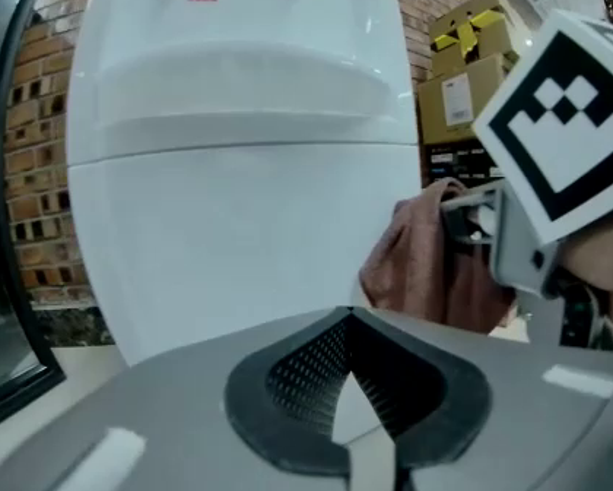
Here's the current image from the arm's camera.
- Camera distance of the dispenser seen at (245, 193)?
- 14.7 cm
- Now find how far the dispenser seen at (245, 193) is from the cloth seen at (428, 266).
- 14.1 cm
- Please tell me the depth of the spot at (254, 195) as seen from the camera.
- 14.9 cm
